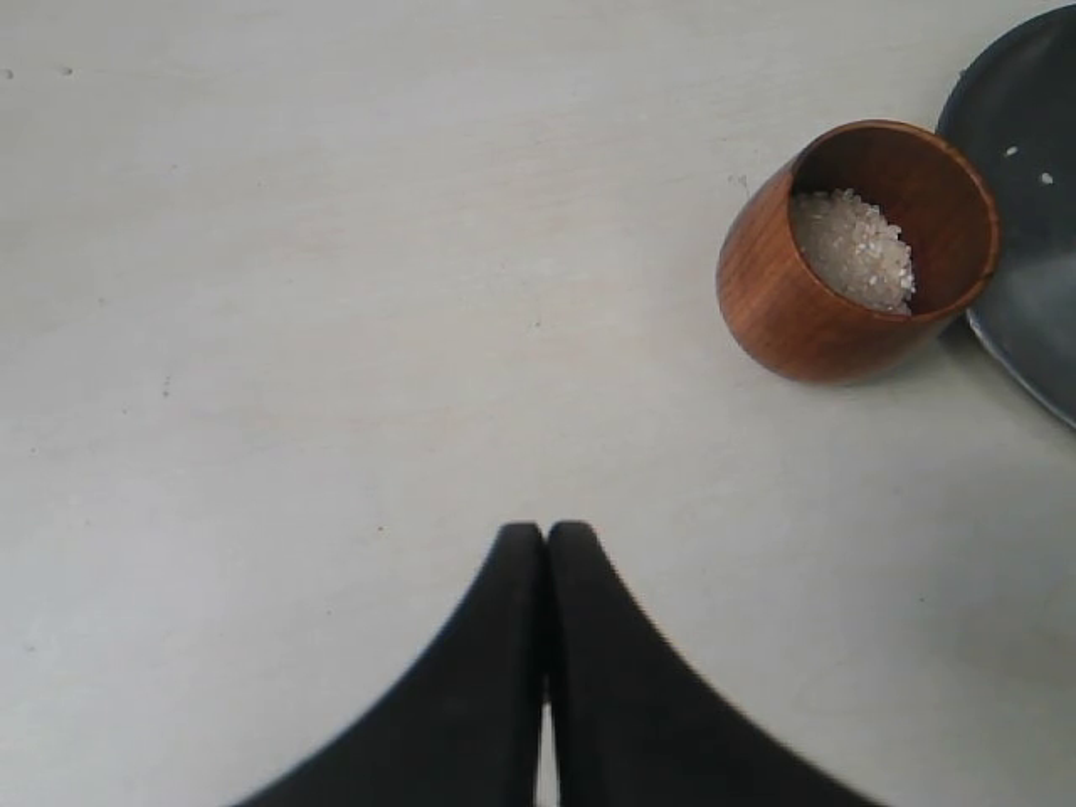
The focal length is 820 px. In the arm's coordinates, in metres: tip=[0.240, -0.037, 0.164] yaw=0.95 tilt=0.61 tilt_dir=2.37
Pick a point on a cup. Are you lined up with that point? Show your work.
Cup: at (807, 310)
Where the gripper would land if lowered vertically: (487, 577)
Error right in the picture ≈ 0.091 m
Error up in the picture ≈ 0.079 m
Picture right, in the arm's axes = (cos(yaw), sin(yaw)) = (cos(0.95), sin(0.95)) = (0.582, 0.813)
Picture up, in the arm's axes = (-sin(yaw), cos(yaw)) = (-0.813, 0.582)
Move = error right · picture right + error up · picture up = 0.091 · (0.582, 0.813) + 0.079 · (-0.813, 0.582) = (-0.011, 0.120) m
New position = tip + move = (0.240, -0.037) + (-0.011, 0.120) = (0.229, 0.083) m
Length of the move = √((-0.011)² + 0.120²) = 0.121 m
Lined up (within 0.02 m)? 0.121 ≥ 0.02, so no
